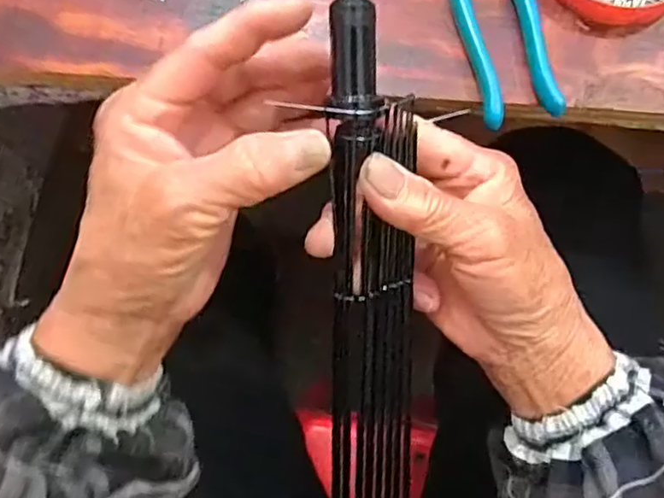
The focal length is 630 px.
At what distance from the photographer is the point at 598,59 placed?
30.8 centimetres

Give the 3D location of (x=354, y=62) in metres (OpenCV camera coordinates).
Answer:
(0.009, -0.073, 0.241)

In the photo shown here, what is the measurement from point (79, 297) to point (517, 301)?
0.171 metres

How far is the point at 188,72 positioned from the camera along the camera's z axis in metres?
0.241

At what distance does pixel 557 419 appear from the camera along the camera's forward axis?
26.9 cm

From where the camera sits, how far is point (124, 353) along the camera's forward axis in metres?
0.260

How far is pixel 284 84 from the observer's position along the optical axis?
0.905ft

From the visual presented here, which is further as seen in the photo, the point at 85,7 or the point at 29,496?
the point at 85,7

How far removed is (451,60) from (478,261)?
127 mm

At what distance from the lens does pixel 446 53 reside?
319 millimetres

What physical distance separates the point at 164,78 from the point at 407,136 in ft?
0.325

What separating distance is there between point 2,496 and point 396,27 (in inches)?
10.45

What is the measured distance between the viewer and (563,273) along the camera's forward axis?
0.263 metres

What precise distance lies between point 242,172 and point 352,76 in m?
0.059

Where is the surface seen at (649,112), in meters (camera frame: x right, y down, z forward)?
(0.161, -0.069, 0.299)

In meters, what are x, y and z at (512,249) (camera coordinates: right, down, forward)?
(0.074, 0.000, 0.248)

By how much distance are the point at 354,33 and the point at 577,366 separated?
0.549ft

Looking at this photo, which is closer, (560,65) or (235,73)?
(235,73)

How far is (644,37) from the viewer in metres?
0.307

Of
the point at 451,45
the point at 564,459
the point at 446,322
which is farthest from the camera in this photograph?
the point at 451,45

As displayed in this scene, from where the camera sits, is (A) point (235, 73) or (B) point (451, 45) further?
(B) point (451, 45)

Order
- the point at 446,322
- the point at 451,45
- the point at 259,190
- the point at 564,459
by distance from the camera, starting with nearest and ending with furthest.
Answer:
the point at 259,190 < the point at 564,459 < the point at 446,322 < the point at 451,45

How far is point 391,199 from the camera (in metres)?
0.248
